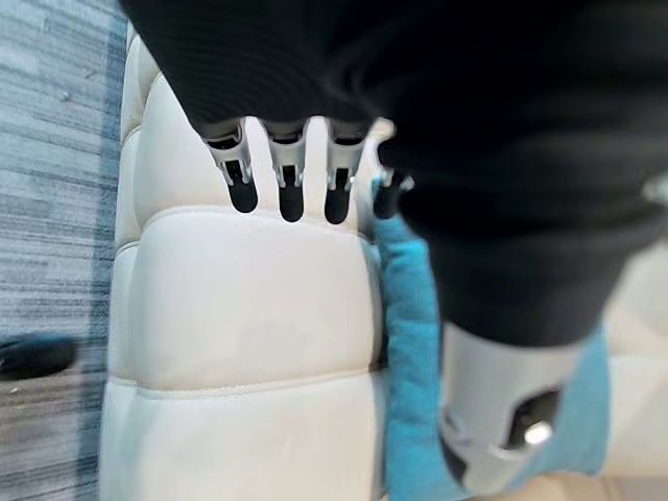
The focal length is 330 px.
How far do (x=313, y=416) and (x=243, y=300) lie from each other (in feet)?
0.457

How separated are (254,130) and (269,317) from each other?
8.00 inches

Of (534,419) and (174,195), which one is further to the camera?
(174,195)

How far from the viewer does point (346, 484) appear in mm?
344

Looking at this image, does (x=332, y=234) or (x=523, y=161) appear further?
(x=332, y=234)

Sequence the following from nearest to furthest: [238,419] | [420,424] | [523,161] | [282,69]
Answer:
[523,161] < [282,69] < [238,419] < [420,424]

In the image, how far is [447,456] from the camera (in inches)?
3.11

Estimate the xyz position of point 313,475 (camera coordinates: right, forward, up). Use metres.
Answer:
(-0.027, 0.323, -0.203)

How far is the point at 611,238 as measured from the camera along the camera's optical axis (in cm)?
4.8

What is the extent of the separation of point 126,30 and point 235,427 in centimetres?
86.9

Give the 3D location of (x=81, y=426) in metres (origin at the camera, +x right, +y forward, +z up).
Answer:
(-0.431, 0.542, -0.260)

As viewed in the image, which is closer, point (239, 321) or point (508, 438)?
point (508, 438)

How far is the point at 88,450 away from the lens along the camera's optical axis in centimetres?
54.2

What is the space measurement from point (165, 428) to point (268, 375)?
10.1 cm

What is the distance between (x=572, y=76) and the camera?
4.2 centimetres

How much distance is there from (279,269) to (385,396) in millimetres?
209

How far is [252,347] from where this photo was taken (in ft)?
1.034

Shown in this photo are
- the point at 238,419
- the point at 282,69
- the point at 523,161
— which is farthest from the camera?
the point at 238,419

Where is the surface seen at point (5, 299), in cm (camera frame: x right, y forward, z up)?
(-52.4, 50.5, -4.5)

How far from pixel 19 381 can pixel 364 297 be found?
553 millimetres

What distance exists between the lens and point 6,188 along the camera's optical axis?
1.748 feet

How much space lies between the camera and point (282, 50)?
0.214 feet

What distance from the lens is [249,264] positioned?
0.329 m
